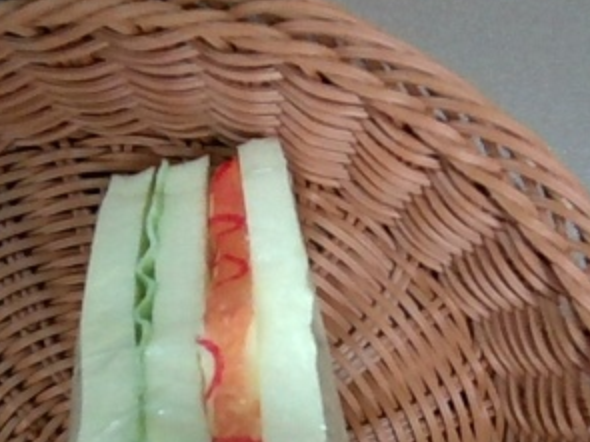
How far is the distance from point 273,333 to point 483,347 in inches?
3.36

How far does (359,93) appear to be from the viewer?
6.95 inches

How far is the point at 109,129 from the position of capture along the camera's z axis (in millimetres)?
214

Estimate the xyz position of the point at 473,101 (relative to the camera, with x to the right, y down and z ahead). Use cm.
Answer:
(4.0, -2.6, 17.4)

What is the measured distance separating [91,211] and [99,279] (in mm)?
43

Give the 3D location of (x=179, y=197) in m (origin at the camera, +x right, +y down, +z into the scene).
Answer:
(-0.028, -0.005, 0.193)

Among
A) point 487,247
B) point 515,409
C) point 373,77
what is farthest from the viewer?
point 515,409

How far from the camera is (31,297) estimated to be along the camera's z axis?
0.222 m

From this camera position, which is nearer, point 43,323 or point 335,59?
point 335,59

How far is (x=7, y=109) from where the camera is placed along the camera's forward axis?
20.4 centimetres

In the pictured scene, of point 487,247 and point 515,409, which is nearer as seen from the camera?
point 487,247

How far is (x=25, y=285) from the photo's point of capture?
22.2 centimetres

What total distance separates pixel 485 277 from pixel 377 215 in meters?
0.034

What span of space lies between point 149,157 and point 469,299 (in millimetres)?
96

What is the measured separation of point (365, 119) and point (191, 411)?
7.9 centimetres

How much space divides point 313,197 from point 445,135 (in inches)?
2.07

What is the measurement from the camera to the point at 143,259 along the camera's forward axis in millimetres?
179

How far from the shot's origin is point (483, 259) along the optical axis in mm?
198

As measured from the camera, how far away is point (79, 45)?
185 mm

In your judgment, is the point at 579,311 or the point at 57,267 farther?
the point at 57,267

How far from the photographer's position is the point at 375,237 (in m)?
0.221

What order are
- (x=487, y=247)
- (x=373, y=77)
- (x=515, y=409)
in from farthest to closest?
(x=515, y=409) > (x=487, y=247) > (x=373, y=77)

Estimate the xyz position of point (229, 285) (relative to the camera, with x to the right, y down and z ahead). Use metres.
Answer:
(-0.014, 0.014, 0.170)
